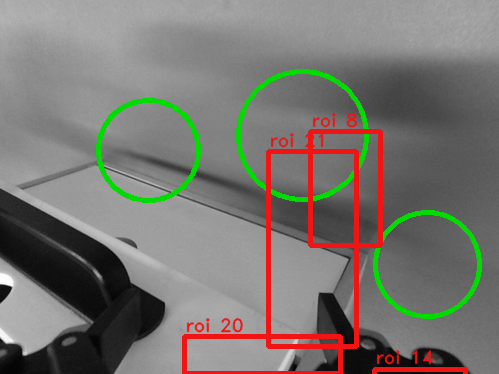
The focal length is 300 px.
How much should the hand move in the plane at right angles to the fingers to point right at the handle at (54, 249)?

left 89 millimetres; up 30 millimetres

